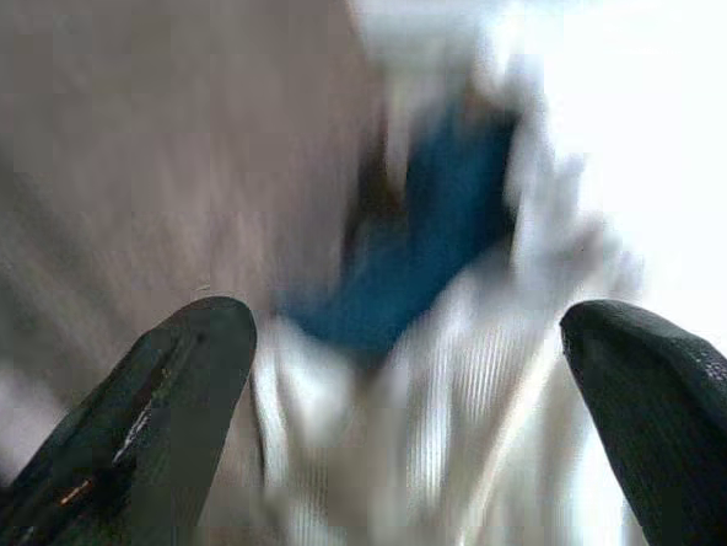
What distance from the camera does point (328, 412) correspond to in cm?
18.8

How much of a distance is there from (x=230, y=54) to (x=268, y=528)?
0.763ft

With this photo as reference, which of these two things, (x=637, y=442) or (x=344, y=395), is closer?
(x=637, y=442)

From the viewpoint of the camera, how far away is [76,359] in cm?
17.3

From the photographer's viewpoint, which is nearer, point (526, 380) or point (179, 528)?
point (179, 528)

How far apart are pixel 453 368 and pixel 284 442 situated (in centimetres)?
8.7

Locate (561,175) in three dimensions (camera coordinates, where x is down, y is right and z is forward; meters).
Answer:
(-0.034, 0.069, 0.174)

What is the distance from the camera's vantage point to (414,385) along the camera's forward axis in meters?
0.162

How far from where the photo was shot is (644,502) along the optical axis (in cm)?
7.7

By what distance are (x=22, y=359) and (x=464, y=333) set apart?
0.151m

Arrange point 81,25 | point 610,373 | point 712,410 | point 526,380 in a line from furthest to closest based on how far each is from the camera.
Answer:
1. point 81,25
2. point 526,380
3. point 610,373
4. point 712,410

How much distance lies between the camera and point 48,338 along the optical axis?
0.168m

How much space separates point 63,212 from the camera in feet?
0.532

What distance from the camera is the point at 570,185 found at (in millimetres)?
169

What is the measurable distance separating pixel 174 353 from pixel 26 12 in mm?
158

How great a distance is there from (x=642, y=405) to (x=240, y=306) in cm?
7.3

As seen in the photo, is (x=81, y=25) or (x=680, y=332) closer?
(x=680, y=332)

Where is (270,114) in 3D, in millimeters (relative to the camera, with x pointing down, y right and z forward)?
(-89, -52, 282)

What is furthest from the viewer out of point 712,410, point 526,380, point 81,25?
point 81,25

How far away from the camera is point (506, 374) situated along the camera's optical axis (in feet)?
0.454

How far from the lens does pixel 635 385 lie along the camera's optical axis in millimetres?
78

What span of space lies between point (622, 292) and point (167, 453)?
12.0 centimetres

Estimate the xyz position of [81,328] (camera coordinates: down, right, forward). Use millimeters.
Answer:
(19, -94, 169)
